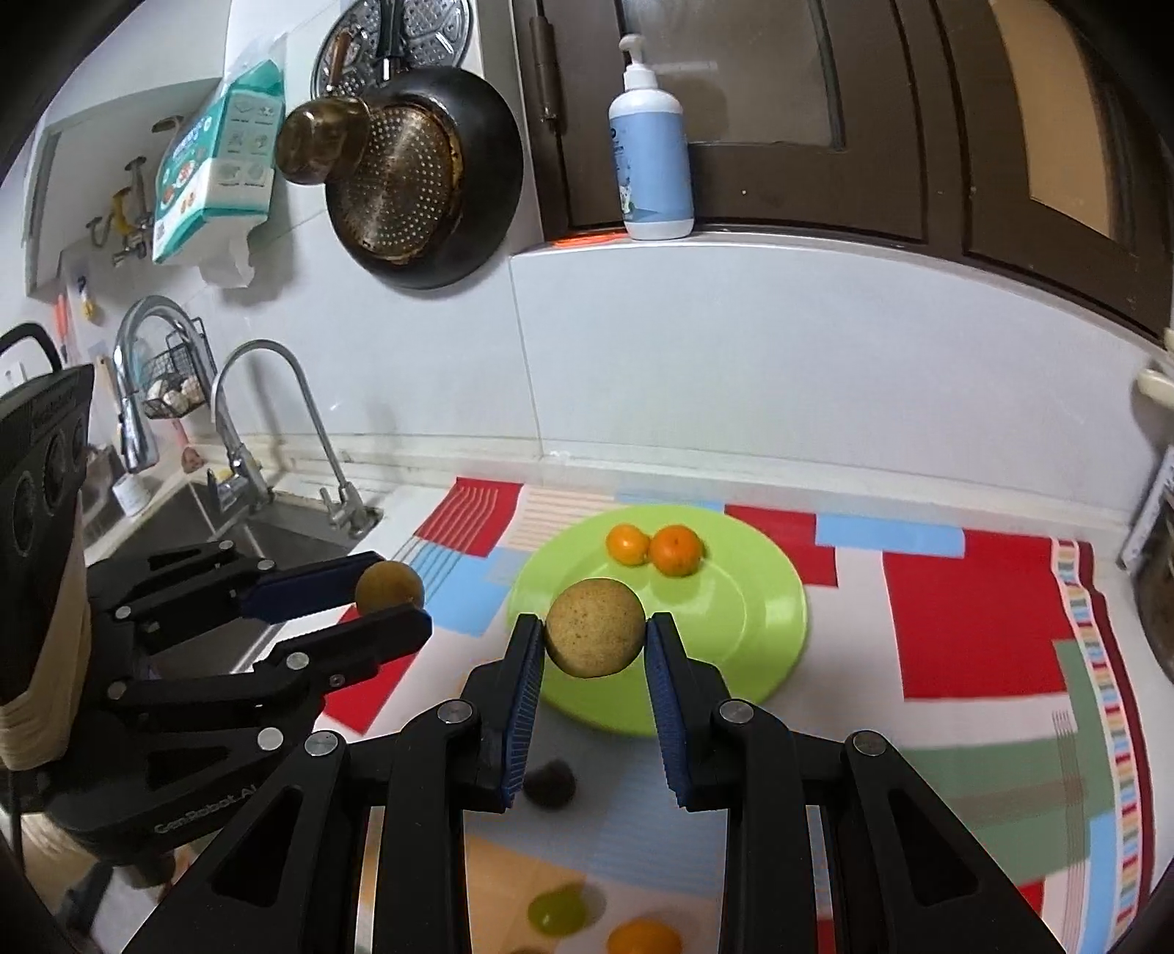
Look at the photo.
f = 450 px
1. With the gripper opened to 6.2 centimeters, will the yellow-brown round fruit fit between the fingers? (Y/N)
Y
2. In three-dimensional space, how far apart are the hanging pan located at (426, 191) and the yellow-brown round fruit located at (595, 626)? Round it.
36 centimeters
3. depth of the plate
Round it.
30 centimeters
